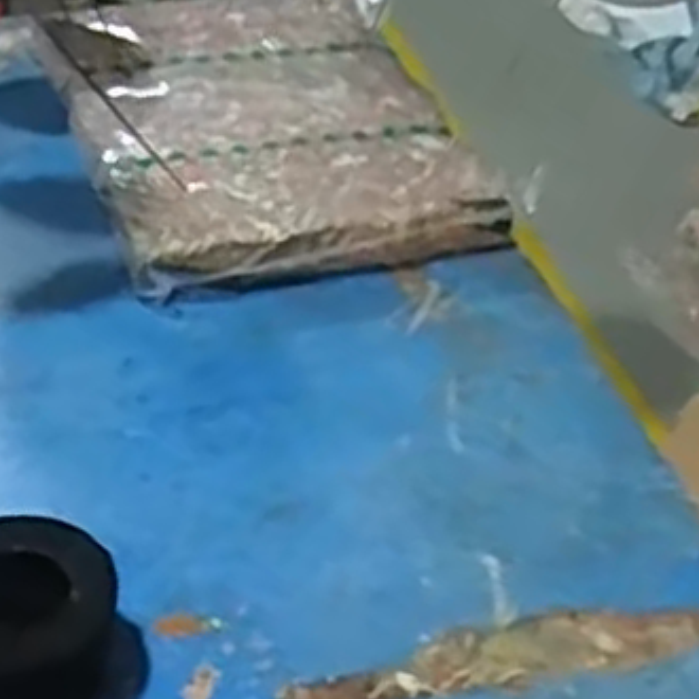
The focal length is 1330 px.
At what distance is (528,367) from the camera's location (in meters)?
1.132

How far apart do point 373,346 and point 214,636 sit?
0.357m

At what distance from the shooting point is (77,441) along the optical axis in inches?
39.89

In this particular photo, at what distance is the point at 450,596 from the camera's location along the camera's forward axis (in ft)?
2.982

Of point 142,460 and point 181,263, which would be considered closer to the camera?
point 142,460

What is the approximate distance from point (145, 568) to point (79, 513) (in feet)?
0.257

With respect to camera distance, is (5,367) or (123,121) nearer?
(5,367)

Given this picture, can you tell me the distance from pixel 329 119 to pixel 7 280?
370 millimetres

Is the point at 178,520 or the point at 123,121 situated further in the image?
the point at 123,121

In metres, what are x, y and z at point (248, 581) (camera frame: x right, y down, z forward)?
(-0.069, 0.159, 0.907)

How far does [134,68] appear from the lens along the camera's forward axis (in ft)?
4.669

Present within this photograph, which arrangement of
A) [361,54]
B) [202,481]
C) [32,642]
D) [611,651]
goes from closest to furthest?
[32,642], [611,651], [202,481], [361,54]

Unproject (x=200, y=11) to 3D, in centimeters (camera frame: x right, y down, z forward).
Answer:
(-17.3, -39.0, 153.8)

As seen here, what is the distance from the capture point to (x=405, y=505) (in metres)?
0.985

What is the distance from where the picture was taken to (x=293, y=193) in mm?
1228

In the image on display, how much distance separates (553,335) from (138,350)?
0.361 meters

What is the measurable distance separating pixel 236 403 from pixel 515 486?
9.13 inches

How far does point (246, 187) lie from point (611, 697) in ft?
1.938

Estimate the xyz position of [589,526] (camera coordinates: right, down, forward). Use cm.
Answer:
(17.2, 12.7, 96.9)

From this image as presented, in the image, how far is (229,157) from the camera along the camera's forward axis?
126.6 centimetres

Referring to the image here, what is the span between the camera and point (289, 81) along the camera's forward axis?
55.56 inches

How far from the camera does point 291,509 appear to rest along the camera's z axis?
3.186 ft

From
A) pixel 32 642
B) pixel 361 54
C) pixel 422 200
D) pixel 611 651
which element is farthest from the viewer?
pixel 361 54
